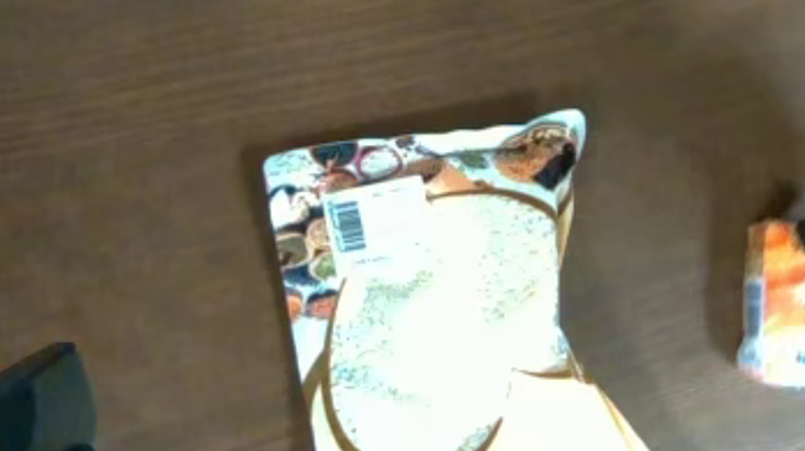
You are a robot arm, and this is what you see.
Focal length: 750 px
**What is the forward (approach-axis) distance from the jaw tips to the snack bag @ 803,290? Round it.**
21 centimeters

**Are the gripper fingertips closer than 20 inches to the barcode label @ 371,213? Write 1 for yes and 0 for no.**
1

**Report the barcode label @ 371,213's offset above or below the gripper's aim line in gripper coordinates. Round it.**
13 centimeters down

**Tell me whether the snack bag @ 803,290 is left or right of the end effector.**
Right

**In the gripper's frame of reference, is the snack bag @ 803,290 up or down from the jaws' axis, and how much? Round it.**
16 centimeters down

